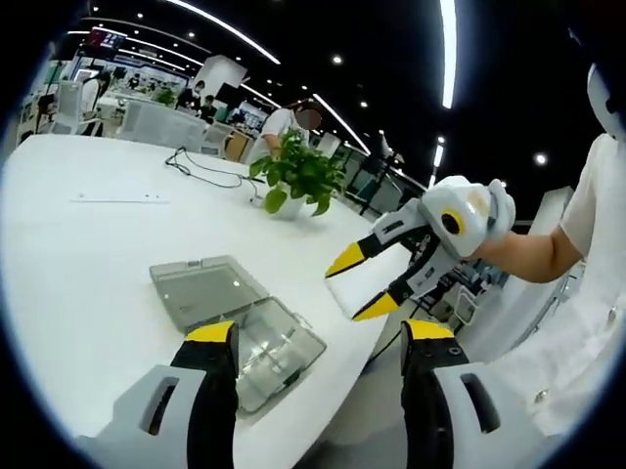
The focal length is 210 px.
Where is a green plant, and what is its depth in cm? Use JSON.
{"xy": [300, 171], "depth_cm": 66.5}
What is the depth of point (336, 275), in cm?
21.4
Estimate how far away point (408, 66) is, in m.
2.13
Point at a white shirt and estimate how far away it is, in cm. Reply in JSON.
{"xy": [281, 119], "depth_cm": 143.9}
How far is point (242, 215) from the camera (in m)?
0.60
